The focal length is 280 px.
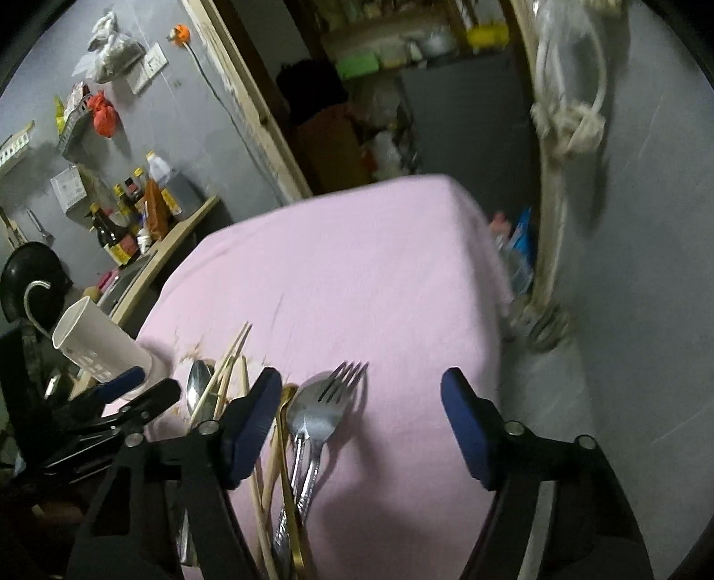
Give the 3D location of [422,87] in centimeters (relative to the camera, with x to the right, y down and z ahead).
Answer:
(21.4, -67.4, 71.8)

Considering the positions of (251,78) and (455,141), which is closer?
(251,78)

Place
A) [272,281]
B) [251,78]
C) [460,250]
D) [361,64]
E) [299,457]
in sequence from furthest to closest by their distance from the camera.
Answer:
[361,64] → [251,78] → [272,281] → [460,250] → [299,457]

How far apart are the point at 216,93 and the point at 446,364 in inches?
30.30

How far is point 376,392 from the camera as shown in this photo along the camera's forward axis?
0.168 metres

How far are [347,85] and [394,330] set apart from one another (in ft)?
5.974

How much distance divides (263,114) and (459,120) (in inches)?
25.32

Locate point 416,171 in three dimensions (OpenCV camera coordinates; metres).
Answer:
(0.354, -0.706, 1.523)

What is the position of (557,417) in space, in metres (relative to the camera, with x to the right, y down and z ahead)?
(0.620, 0.385, 0.622)

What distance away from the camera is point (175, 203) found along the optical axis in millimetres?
654

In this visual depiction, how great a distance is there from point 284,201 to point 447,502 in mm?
779

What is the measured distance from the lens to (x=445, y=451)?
12.6 centimetres

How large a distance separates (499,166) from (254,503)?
3.738ft

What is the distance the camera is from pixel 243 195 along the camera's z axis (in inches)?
29.05

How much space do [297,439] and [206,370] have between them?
12.3cm

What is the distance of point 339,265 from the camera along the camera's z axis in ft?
0.880

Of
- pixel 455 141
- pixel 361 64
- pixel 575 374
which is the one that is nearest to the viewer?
pixel 575 374

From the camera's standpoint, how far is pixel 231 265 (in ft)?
1.120

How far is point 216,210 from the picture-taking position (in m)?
0.784

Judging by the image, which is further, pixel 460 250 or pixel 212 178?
pixel 212 178

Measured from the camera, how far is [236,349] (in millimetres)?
236

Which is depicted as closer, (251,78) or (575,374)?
(251,78)

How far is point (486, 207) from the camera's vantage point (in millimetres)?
1014
